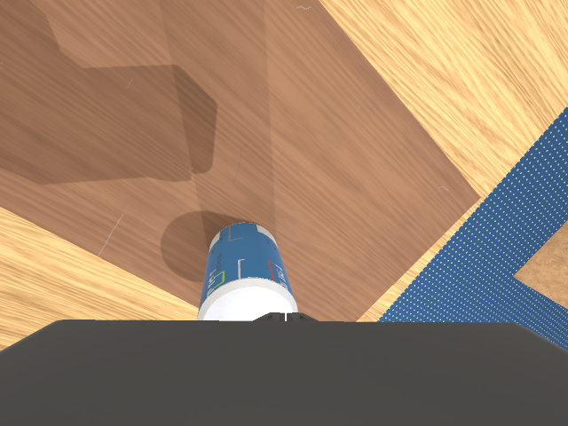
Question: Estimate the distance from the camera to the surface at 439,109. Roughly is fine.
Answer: Approx. 28 centimetres

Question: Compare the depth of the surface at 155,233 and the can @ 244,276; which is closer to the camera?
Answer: The can @ 244,276

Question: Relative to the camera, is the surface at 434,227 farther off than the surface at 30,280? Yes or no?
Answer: Yes

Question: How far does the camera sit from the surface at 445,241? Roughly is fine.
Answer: Approx. 34 centimetres

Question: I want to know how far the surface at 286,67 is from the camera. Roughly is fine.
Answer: Approx. 24 centimetres

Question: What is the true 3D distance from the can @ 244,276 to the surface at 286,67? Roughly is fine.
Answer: Approx. 18 centimetres

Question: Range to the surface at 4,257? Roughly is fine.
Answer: Approx. 25 centimetres

